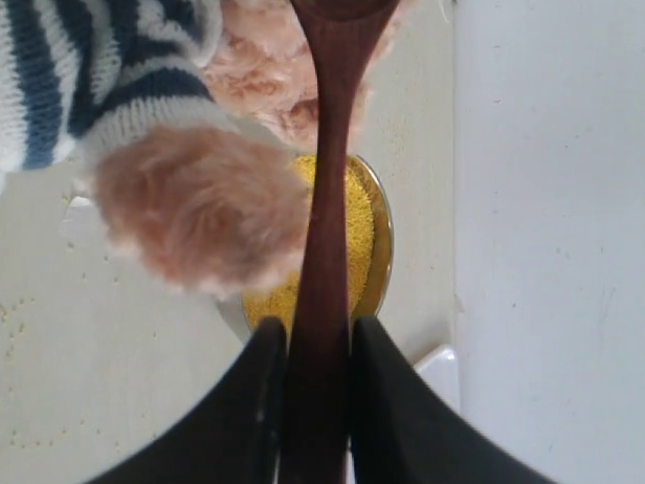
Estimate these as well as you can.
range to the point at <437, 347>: 56.7 centimeters
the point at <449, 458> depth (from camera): 6.8 centimeters
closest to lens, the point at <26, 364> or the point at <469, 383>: the point at <26, 364>
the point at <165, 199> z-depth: 11.9 centimeters
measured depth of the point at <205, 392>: 34.4 centimeters
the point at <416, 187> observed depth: 50.6 centimeters
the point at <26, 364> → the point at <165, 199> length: 19.3 centimeters
